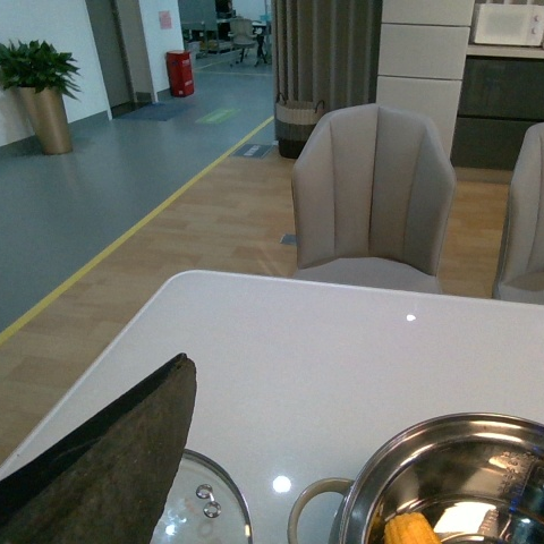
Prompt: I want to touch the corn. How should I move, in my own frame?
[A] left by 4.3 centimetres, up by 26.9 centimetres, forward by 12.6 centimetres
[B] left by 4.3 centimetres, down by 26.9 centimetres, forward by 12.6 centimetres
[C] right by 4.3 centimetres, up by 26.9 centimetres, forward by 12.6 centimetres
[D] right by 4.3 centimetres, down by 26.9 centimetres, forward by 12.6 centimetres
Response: [D]

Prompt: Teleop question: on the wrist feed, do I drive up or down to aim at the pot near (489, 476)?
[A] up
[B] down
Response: [B]

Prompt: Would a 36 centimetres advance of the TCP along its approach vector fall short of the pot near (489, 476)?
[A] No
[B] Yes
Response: [A]

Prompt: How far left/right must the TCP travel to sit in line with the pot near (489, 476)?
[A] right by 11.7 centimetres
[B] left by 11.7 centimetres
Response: [A]

